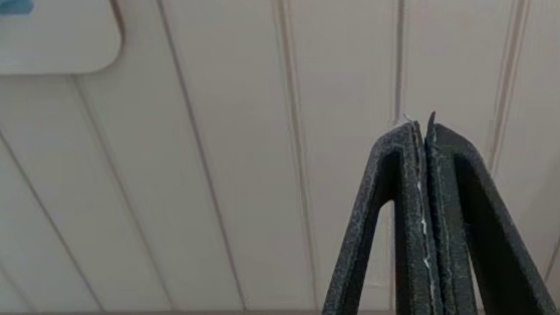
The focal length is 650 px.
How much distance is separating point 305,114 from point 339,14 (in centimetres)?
14.8

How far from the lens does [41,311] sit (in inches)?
45.56

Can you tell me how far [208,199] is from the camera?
920 mm

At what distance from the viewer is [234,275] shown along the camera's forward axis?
3.437 ft

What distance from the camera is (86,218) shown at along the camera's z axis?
38.08 inches

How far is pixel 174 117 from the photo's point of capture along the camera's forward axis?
815mm

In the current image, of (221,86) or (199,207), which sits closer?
(221,86)

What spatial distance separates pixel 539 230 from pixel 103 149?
60.5cm

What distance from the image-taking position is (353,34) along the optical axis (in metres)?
0.703

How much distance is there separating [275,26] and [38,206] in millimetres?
457

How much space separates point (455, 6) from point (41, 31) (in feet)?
1.410

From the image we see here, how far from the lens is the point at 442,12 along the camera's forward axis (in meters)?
0.672

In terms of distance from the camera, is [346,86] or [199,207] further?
[199,207]

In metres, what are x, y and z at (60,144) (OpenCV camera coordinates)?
(-0.270, -0.015, 0.865)

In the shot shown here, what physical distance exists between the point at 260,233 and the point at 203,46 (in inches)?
13.04

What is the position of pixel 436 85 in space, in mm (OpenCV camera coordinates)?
(180, -83, 740)

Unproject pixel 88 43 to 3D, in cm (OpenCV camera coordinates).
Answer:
(-19.8, -12.0, 72.6)

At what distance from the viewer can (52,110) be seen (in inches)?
32.37

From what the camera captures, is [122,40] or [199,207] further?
[199,207]

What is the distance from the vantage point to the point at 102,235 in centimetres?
99.3

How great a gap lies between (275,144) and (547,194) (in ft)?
1.220
